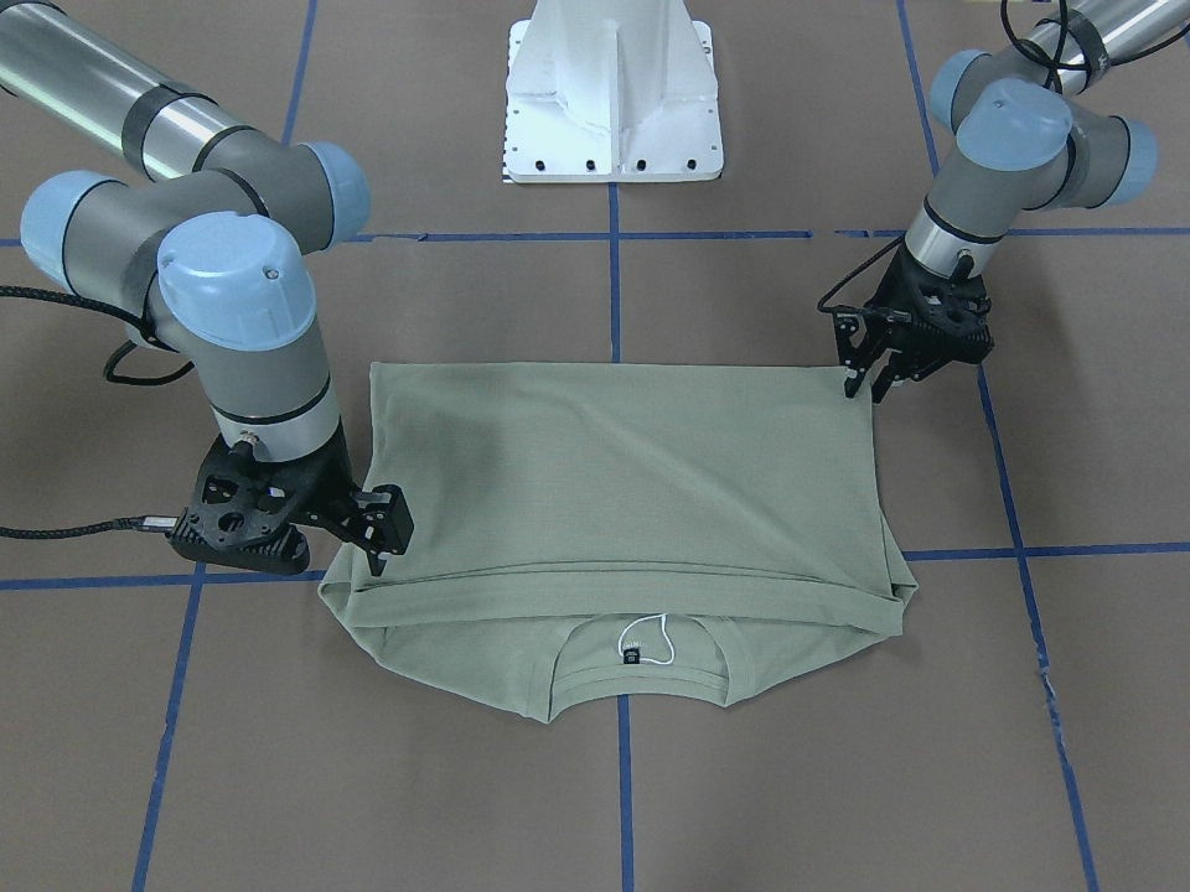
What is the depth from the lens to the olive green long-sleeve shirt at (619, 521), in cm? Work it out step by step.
Actual span ≈ 32.8 cm
Edge pixels: (619, 363), (619, 679)
Apparent span = 679 - 363 = 316 px
Focal length ≈ 860 px
Depth = focal length · actual span / apparent span = 860 · 32.8 / 316 = 89.3 cm
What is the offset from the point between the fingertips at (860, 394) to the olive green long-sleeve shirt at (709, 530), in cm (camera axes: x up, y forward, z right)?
-13.9, -6.3, -16.3
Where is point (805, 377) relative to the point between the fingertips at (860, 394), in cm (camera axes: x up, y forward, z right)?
1.9, 1.0, -5.8
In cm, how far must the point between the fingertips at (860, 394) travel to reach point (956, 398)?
11.0
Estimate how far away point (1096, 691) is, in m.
0.806
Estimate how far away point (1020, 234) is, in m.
1.025
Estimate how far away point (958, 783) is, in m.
0.762
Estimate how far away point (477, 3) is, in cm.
114.3
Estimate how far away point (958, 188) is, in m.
0.694
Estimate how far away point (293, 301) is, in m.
0.493
